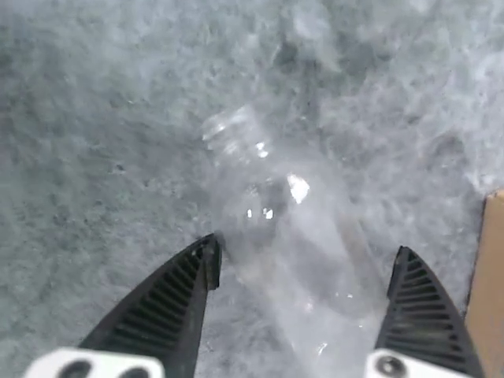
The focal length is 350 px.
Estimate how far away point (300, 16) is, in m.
0.12
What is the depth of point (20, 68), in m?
0.11
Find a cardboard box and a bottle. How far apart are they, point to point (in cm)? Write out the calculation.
Cardboard box: pixel (485, 310), depth ≈ 15.0 cm
Bottle: pixel (286, 222), depth ≈ 13.0 cm
Difference in the image plane ≈ 9.4 cm
Depth difference = 15.0 - 13.0 = 2.0 cm
Straight-line distance = √(difference in the image plane² + depth difference²) = √(9.4² + 2.0²) = 9.6 cm
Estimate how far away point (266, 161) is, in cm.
13.2
